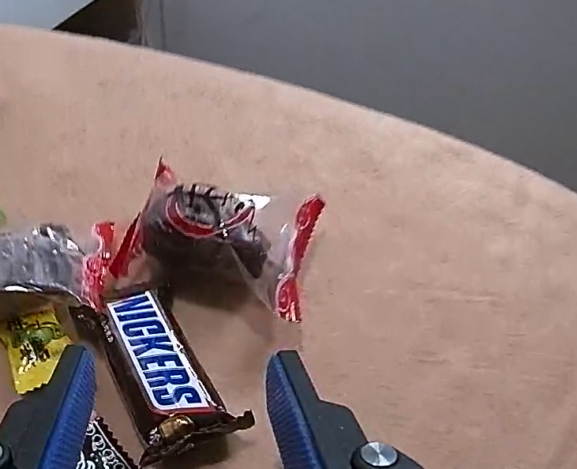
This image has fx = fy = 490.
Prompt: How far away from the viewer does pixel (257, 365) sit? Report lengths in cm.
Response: 17.1 centimetres

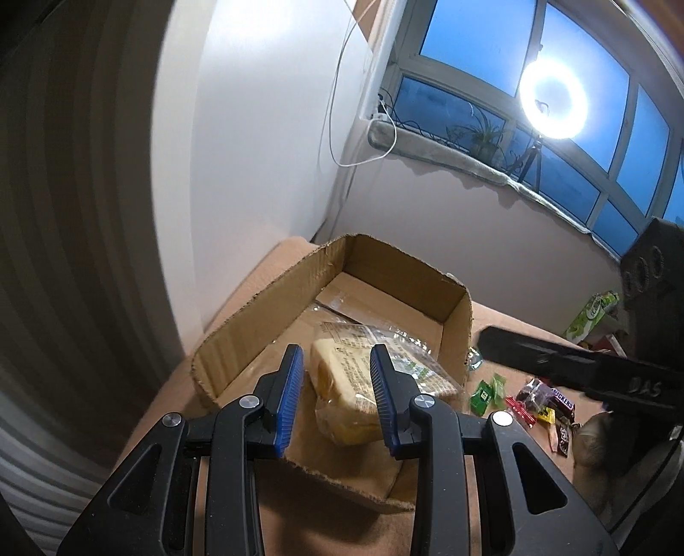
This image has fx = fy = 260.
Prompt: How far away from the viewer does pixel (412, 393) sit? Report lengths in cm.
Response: 8.3 centimetres

